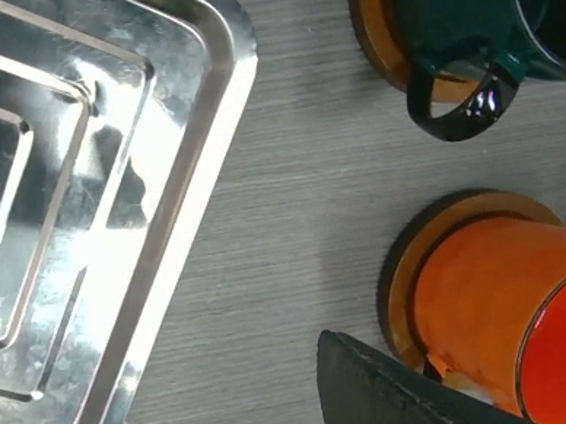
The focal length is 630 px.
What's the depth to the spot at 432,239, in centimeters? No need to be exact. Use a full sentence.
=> The camera sees the spot at 432,239 at a depth of 34 cm.
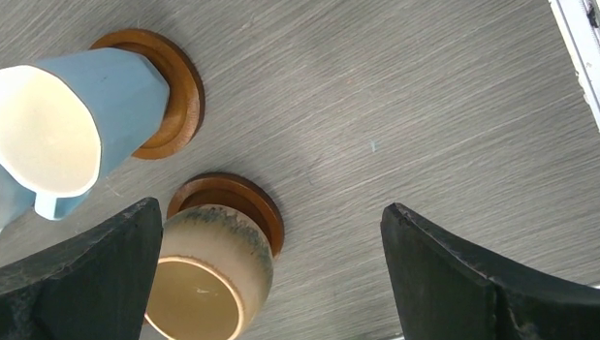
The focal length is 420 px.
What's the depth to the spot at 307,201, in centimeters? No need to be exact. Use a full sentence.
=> The camera sees the spot at 307,201 at a depth of 36 cm.
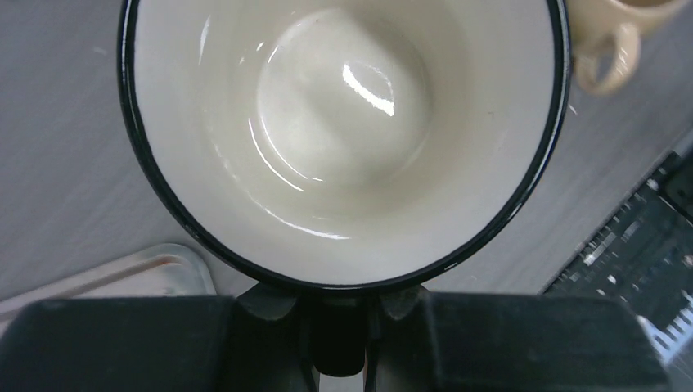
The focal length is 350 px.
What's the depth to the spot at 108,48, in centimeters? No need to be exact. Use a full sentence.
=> The camera sees the spot at 108,48 at a depth of 36 cm.
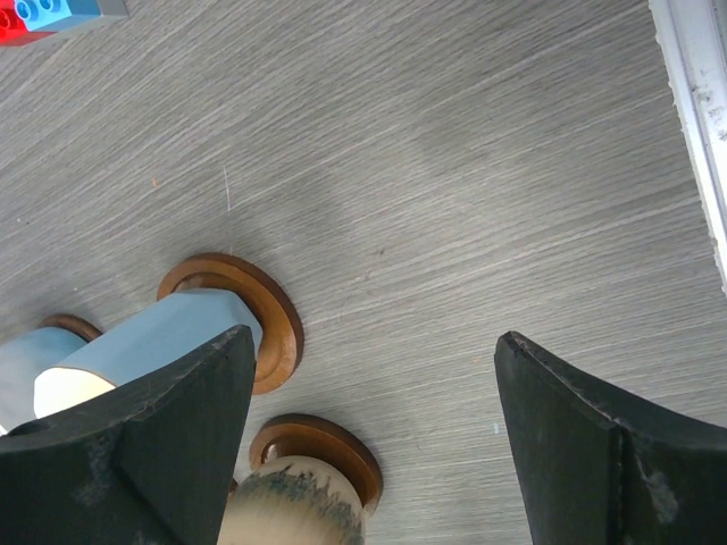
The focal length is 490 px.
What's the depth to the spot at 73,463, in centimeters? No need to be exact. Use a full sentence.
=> The camera sees the spot at 73,463 at a depth of 6 cm.
